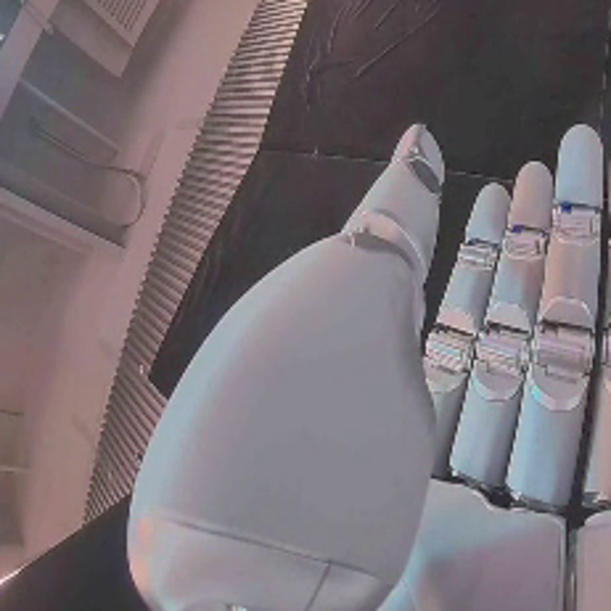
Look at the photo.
Question: How far away from the viewer does point 80,472 sit (feet)? Round it. Number only.
Answer: 5

Question: Is it point 189,107 or point 308,125 that's closer to the camera?
Answer: point 308,125

Question: Can you tell me which is farther away, point 461,138 or point 104,160?
Answer: point 104,160

Question: What's the distance from my viewpoint to point 130,178 (feet)? Round it. Number only.
Answer: 6

Question: Camera distance of point 96,141 (feet)? Round it. Number only.
Answer: 6

Question: Say how far point 104,160 is from point 130,178. I need it in feet. Round it. Number only.
Answer: 1

